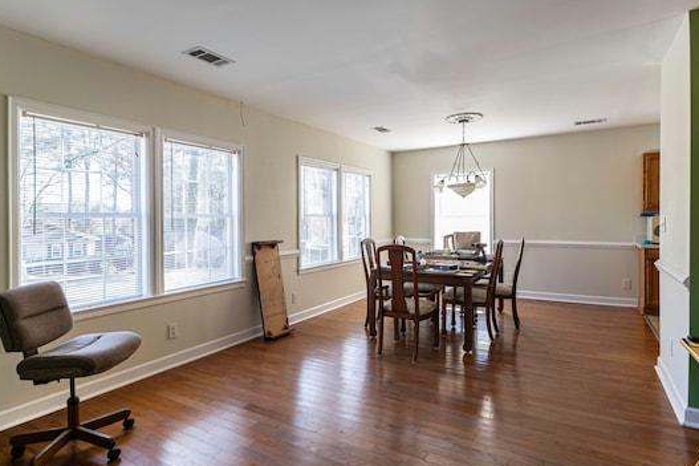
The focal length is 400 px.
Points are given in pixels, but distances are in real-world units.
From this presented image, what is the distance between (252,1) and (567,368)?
3696 millimetres

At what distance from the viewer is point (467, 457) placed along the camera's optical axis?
223 centimetres

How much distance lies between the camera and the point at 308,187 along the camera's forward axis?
5.40 metres

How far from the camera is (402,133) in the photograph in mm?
5935

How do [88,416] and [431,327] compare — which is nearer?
[88,416]

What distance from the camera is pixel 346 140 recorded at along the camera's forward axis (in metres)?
6.14

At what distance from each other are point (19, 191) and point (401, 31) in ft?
9.00

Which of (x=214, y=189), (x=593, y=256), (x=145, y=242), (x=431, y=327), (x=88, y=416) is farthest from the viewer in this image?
(x=593, y=256)

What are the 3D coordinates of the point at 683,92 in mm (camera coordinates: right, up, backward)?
(2128, 902, -2707)

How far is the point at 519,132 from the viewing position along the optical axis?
601 centimetres

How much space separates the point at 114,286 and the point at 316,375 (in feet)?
5.90

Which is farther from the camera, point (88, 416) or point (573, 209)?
point (573, 209)

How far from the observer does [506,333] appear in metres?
4.60

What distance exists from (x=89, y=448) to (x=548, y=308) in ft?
18.3

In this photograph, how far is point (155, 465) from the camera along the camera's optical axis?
6.90 feet

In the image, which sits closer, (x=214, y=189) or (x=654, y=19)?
(x=654, y=19)

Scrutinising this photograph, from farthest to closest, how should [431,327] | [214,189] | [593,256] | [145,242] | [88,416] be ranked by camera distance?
[593,256] > [431,327] > [214,189] > [145,242] > [88,416]

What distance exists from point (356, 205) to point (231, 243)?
2740 mm

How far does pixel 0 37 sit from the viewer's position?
7.95 ft

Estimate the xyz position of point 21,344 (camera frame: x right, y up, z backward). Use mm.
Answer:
(-1739, -590, -2030)

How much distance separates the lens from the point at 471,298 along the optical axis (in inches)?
156

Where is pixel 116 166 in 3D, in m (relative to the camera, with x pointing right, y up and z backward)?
(-1.89, 0.54, -3.12)

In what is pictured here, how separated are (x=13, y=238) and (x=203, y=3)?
1.92m
